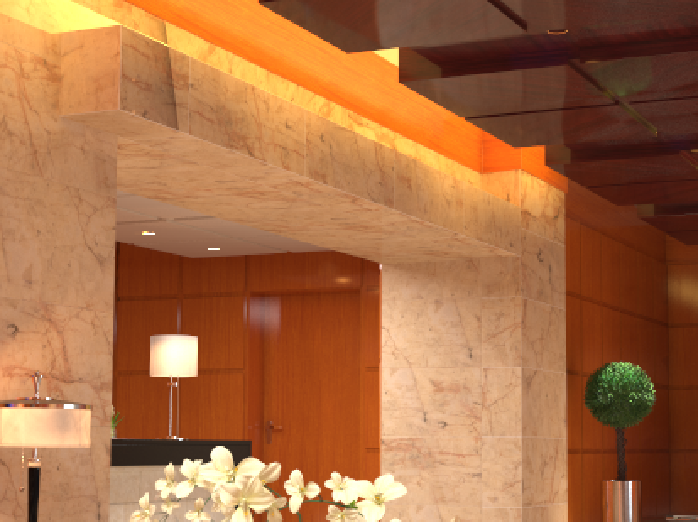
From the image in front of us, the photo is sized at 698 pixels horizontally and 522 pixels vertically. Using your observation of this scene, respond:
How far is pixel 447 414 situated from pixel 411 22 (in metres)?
5.84

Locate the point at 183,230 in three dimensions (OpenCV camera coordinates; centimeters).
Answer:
(-142, -26, 1283)

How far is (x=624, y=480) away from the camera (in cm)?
1459

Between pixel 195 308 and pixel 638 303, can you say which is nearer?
pixel 195 308

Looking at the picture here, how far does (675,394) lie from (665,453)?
798 millimetres

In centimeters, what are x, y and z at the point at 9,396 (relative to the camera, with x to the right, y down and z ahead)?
(-159, 63, 700)

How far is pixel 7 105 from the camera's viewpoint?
7.10 m

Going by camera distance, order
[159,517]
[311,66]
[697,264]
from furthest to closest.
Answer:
[697,264]
[159,517]
[311,66]

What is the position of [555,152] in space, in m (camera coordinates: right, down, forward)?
(1.59, -0.83, 11.59)

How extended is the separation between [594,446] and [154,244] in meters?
5.31

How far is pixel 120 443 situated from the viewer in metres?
10.5

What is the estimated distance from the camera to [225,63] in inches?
356

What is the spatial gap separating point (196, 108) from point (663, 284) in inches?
476

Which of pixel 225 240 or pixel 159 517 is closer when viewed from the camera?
pixel 159 517

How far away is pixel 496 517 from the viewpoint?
12.7 m

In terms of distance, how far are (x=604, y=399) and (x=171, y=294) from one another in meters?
4.67

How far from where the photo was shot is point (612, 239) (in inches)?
668

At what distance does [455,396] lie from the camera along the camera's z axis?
1295 centimetres

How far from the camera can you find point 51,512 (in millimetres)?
7252

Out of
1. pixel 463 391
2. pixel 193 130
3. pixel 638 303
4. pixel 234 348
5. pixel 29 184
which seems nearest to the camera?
pixel 29 184

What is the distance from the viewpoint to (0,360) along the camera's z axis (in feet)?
22.8

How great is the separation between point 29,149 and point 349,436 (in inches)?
331

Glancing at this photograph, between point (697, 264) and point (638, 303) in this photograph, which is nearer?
point (638, 303)
